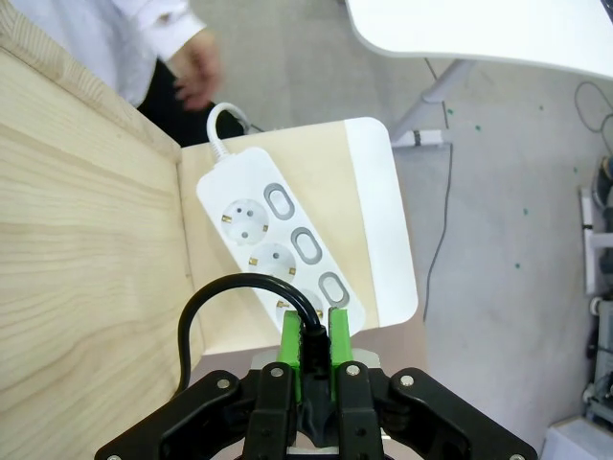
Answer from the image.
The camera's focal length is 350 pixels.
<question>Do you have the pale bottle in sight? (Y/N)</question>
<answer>N</answer>
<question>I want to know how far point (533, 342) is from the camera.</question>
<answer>It's about 1.33 m away.</answer>
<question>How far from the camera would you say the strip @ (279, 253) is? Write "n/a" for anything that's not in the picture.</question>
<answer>I'd estimate 0.28 m.</answer>
